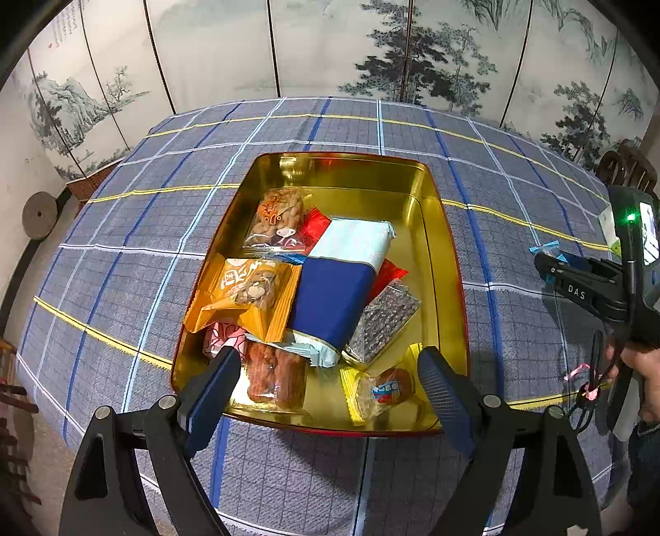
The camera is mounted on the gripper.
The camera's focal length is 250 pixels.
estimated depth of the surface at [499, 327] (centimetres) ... 19
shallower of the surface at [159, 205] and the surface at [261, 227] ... surface at [261, 227]
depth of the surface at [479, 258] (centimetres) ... 22
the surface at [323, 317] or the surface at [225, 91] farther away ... surface at [225, 91]
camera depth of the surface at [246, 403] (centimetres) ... 16
